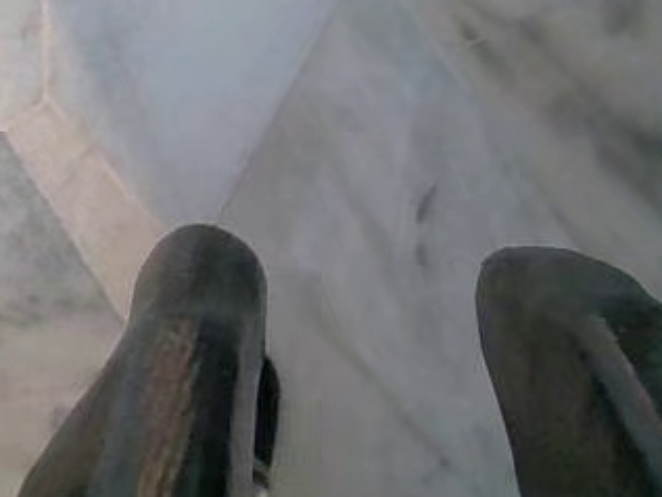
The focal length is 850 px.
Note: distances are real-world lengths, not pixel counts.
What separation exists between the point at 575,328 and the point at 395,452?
0.577 meters

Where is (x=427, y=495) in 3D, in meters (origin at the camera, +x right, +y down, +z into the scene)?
(0.069, 0.180, 0.636)

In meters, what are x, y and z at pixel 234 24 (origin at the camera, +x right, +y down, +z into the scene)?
(-0.075, -0.174, 0.646)

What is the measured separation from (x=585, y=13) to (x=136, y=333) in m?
0.644

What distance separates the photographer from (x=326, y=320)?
2.103ft

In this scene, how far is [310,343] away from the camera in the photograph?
25.20 inches

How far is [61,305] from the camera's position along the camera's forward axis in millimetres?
634

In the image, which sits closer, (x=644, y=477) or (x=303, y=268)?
(x=644, y=477)

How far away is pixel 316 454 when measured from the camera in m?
0.636

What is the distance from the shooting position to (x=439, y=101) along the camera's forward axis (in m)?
0.648

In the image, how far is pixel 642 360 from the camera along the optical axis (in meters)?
0.073

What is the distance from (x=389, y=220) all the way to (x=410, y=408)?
0.140 meters

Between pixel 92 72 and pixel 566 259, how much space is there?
1.986ft

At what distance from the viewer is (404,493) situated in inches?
25.03

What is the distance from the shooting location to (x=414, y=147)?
647 mm

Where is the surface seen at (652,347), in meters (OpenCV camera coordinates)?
(0.027, 0.008, 0.074)

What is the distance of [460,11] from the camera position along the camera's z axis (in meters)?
0.650

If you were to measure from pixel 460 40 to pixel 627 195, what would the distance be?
0.170 metres

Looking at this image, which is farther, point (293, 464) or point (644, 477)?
point (293, 464)

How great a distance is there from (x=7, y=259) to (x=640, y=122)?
490 mm
